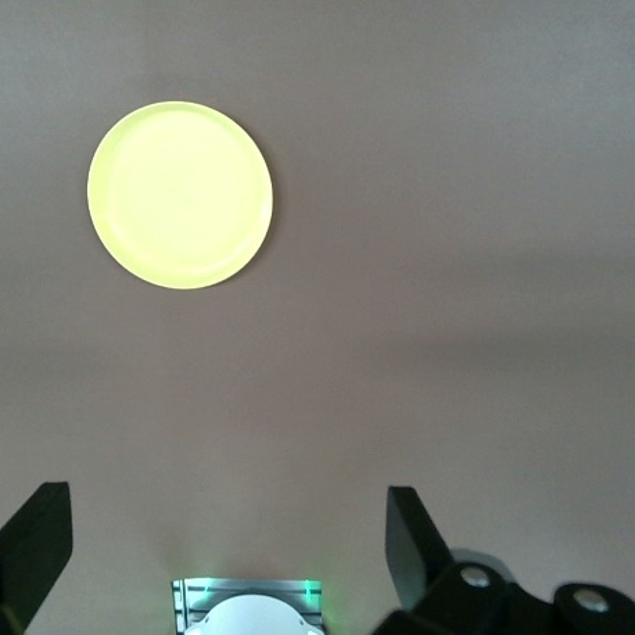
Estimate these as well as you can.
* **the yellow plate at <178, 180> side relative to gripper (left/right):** left
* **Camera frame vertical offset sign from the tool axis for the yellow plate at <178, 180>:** up
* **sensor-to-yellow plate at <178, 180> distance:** 54.3 cm
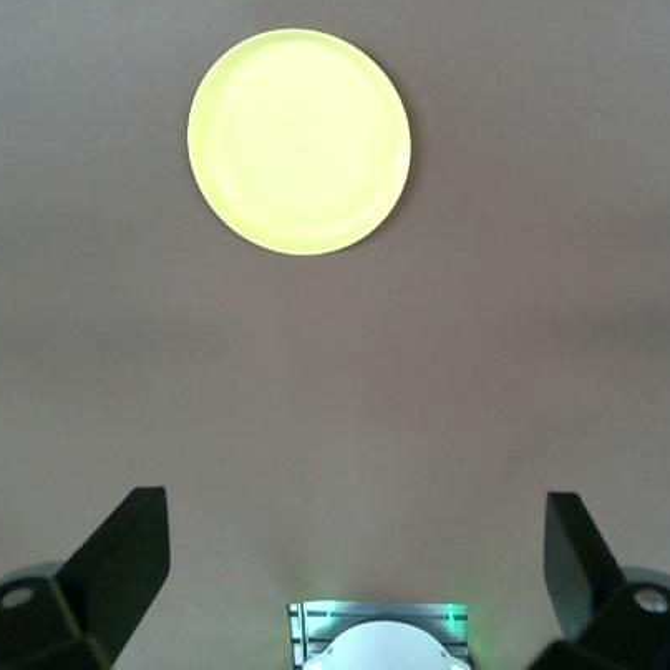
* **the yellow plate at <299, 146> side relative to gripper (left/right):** left
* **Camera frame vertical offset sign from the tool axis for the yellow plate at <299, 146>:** up
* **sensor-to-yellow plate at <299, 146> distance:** 54.4 cm
